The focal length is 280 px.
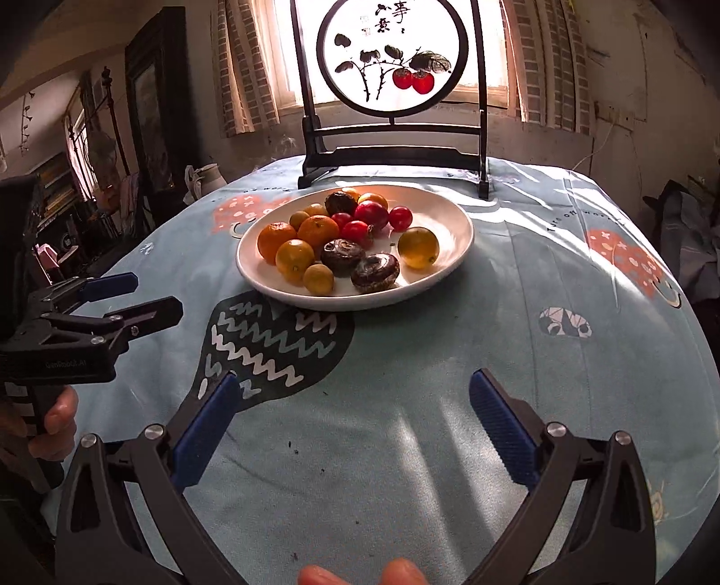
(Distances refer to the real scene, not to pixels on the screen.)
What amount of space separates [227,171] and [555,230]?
165.7cm

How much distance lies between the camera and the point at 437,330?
0.204 metres

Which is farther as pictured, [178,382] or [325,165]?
[325,165]

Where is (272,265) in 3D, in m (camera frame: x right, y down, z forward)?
(-0.092, -0.031, 0.292)

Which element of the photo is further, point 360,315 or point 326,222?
point 326,222

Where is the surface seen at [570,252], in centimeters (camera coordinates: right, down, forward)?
(24.2, -4.6, 24.3)

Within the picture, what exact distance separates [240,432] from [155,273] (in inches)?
12.18

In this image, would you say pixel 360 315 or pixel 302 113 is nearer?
pixel 360 315

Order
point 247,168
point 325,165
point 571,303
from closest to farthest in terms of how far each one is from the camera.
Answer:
point 571,303
point 325,165
point 247,168

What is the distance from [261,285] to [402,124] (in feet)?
1.353

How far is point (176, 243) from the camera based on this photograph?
391mm

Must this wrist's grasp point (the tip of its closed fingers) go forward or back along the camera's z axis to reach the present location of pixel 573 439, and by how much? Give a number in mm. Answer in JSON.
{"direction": "back", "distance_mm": 75}

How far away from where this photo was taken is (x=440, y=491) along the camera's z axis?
11.5cm

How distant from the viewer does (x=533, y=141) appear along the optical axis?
31.28 inches

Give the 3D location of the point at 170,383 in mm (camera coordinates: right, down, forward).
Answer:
(-162, 78, 192)

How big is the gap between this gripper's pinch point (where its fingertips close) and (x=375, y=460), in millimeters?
60

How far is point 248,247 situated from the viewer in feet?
0.965

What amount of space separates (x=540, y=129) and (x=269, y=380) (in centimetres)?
117.9

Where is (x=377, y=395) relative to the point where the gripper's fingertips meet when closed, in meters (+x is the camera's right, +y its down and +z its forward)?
(0.013, 0.030, 0.042)

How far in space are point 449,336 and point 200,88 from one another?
180.5cm

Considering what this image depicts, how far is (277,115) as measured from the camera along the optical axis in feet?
3.420

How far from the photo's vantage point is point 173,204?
143.2cm

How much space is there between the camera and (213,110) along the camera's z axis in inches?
45.89

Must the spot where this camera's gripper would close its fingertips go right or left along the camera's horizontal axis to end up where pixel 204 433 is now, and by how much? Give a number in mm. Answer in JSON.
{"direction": "left", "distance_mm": 52}

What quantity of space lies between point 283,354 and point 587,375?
23.4 centimetres

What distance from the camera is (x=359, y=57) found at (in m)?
0.384

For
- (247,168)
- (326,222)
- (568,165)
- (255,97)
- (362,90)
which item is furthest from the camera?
(247,168)
